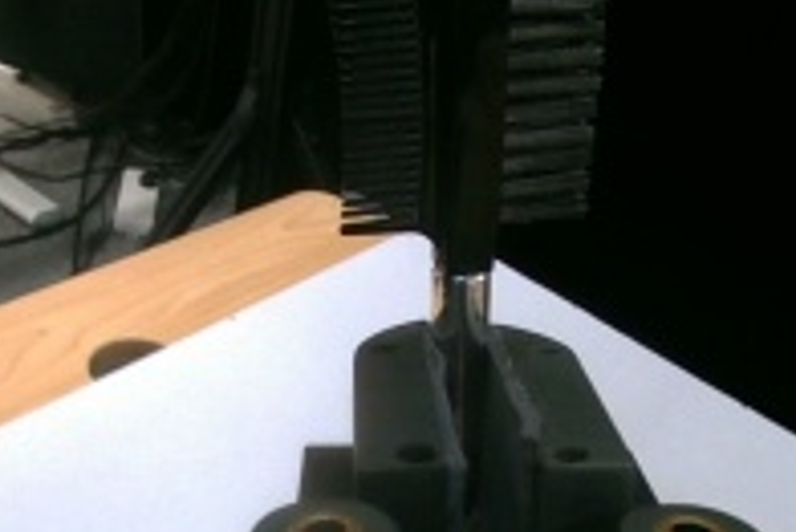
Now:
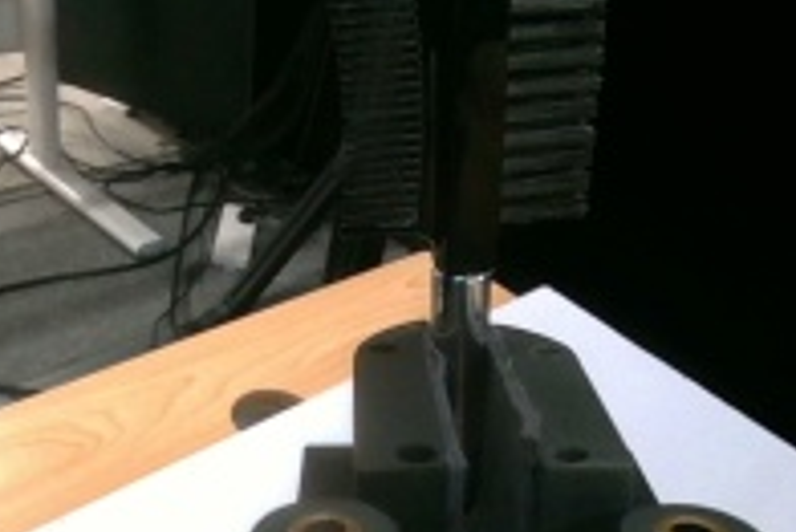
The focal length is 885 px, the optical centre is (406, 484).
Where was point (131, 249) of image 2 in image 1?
[27, 220]
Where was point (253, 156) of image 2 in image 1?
[151, 116]
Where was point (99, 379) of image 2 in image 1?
out of view
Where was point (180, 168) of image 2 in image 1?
[76, 133]
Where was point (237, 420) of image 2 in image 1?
[94, 370]
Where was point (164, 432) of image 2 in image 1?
[13, 387]
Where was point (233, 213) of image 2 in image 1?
[134, 177]
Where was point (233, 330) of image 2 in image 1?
[88, 282]
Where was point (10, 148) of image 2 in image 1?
out of view
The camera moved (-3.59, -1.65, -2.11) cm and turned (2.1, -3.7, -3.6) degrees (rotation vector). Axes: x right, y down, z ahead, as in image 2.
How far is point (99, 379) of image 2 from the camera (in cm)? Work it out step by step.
Match in image 1: out of view, so can't triangulate
Depth ≈ 50.5 cm
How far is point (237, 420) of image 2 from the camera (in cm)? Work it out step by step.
Match in image 1: (94, 370)
Lens distortion: small
Without the rotation = (94, 370) rotated by (-2.1, 3.7, 3.6) degrees = (165, 388)
Shift in x = 165 − 237 = -72 px
Pixels from centre = 165 − 406 = -241 px
Depth = (focal length × move right − pixels from centre × move ahead) / shift = (885 × (-3.59) − (-241) × (-2.11)) / (-72) = (-3177.15 − 508.51) / (-72) = -3685.66 / (-72) = 51.2 cm
